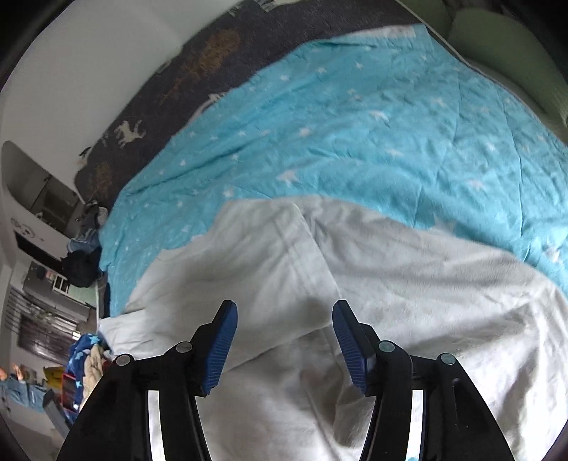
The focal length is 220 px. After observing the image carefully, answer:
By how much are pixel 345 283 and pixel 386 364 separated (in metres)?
0.077

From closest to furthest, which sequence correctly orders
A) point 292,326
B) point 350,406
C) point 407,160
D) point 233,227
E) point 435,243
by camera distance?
point 350,406, point 435,243, point 292,326, point 407,160, point 233,227

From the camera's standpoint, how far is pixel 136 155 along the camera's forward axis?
798mm

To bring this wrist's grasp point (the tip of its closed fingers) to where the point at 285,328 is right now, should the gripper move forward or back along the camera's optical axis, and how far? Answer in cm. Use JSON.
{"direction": "forward", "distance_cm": 2.5}

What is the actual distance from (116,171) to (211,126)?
30.47 inches

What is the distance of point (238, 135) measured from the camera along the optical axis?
0.496 meters

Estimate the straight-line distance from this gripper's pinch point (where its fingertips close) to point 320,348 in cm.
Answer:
3.7

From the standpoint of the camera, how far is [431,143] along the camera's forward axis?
18.8 cm

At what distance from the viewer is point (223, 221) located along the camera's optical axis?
0.253 metres

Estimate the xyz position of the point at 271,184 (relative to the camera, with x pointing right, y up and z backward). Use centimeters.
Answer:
(-1.8, 8.0, -25.8)

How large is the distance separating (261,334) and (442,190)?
0.201m

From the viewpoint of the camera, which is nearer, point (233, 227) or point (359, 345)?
point (359, 345)

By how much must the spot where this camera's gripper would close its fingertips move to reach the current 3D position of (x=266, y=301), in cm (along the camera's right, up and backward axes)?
(-1.7, -0.5, -4.5)

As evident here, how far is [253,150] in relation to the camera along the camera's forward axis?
38.4cm

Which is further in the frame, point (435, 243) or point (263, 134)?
point (263, 134)

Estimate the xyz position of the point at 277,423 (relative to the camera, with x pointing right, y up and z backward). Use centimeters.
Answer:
(-0.6, -12.7, -12.3)

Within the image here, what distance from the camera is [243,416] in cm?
13.7

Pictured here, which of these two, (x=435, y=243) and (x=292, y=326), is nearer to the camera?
(x=435, y=243)

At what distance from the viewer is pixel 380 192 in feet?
0.557

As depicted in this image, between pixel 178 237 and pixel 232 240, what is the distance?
6.63 inches

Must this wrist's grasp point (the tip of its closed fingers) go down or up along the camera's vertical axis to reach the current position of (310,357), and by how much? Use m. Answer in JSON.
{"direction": "down", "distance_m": 0.037}

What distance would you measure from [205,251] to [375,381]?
240 millimetres

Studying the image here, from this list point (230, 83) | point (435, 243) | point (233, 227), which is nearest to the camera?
point (435, 243)

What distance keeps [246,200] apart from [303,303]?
0.147 metres

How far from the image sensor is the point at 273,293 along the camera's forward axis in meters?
0.173

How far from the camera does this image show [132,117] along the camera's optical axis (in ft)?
2.440

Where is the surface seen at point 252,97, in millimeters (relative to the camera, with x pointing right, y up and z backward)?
(-90, 408, -478)
